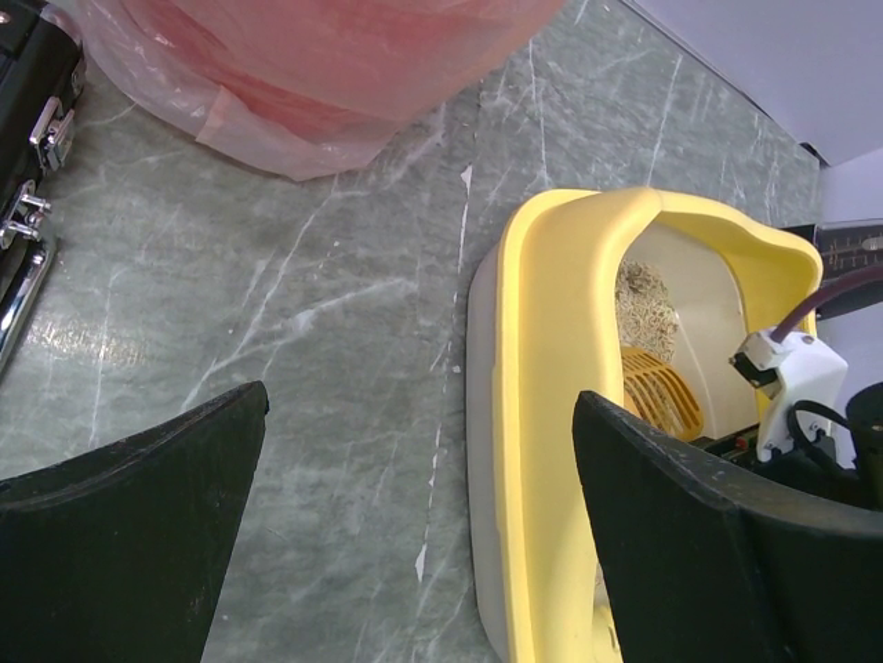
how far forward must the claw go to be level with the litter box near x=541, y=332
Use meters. 0.128 m more.
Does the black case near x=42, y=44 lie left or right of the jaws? Left, that's it.
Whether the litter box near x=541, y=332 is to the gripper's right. Yes
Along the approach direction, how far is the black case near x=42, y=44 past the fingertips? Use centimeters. Around 18.2 cm forward.
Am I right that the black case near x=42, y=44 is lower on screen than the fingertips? No.
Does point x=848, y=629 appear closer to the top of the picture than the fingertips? No.
